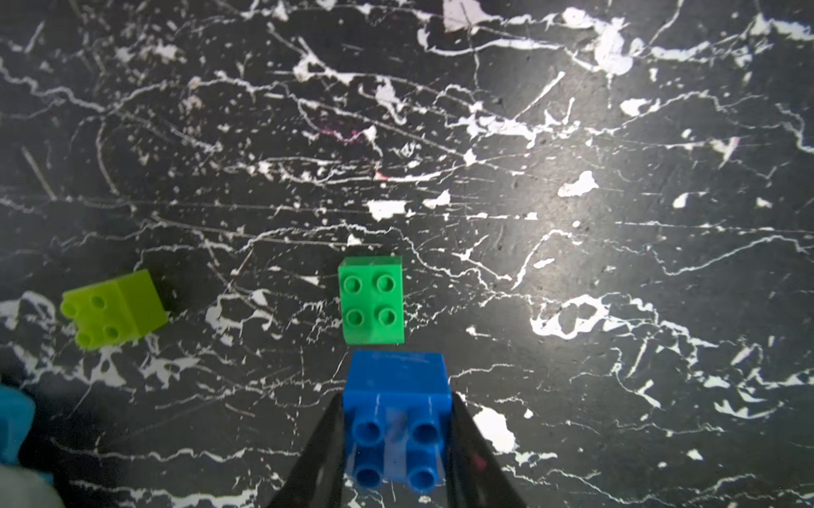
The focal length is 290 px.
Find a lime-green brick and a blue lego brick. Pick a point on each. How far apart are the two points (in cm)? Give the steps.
Lime-green brick: pixel (114, 309), depth ≈ 14.6 cm
Blue lego brick: pixel (397, 399), depth ≈ 8.4 cm
Offset across the image ≈ 14.6 cm
Depth offset = 14.6 − 8.4 = 6.2 cm
Distance = √(offset across the image² + depth offset²) = √(14.6² + 6.2²) = 15.9 cm
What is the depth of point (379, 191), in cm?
15.0
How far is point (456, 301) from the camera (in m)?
0.16
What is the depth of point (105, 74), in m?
0.14
